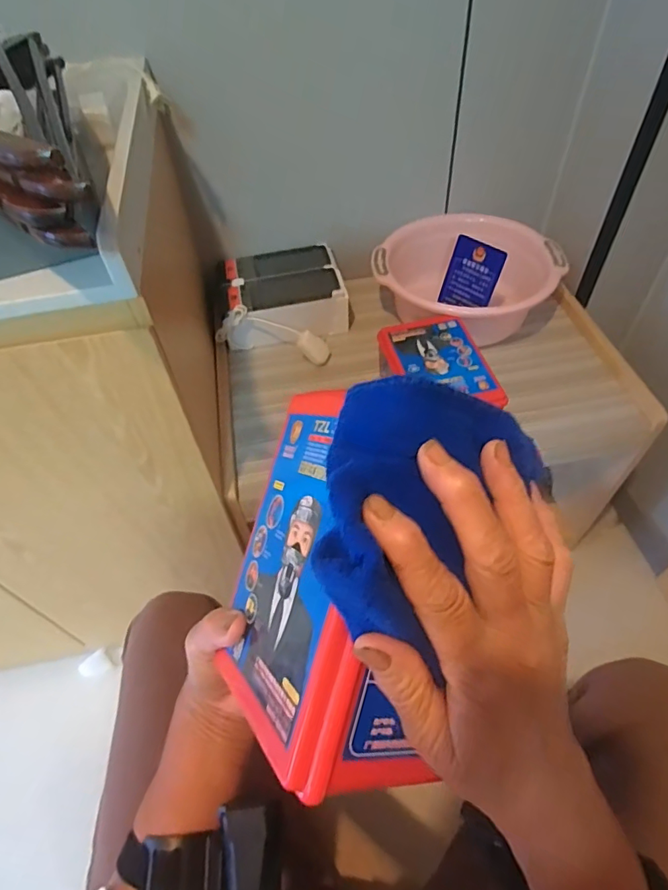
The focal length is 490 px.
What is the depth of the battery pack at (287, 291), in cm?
93.5
